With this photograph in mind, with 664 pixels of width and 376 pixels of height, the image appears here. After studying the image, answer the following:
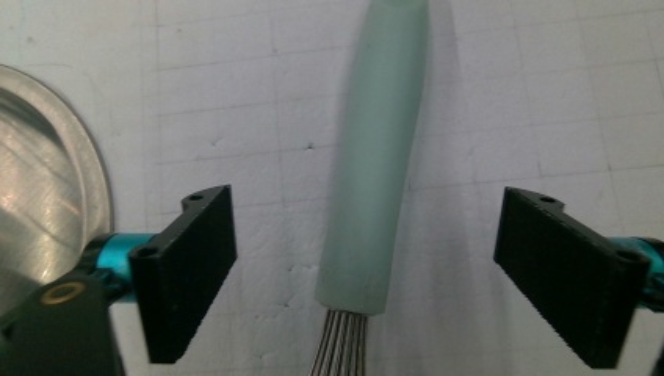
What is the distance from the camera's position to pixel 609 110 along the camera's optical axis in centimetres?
12.5

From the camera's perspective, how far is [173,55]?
5.43 inches

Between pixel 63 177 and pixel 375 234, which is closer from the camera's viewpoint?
pixel 375 234

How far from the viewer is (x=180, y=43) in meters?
0.14

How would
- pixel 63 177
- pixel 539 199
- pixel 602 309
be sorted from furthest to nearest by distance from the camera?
pixel 63 177
pixel 539 199
pixel 602 309

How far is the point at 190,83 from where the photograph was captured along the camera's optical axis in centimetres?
13.6

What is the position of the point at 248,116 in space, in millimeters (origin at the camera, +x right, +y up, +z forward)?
(-33, 28, 133)

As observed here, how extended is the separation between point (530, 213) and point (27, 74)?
193mm

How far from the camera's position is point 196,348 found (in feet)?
0.41

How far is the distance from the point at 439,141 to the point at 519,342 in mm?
76

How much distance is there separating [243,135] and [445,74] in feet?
0.27

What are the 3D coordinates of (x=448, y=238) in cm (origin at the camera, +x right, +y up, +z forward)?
(4.2, -1.8, 12.3)

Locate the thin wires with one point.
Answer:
[337,345]

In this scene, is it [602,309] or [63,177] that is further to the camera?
[63,177]

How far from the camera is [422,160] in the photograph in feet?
0.42

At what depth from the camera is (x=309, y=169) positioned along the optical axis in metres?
0.13

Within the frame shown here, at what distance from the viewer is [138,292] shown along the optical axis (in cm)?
6.4

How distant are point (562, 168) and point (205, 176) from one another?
13.3 centimetres
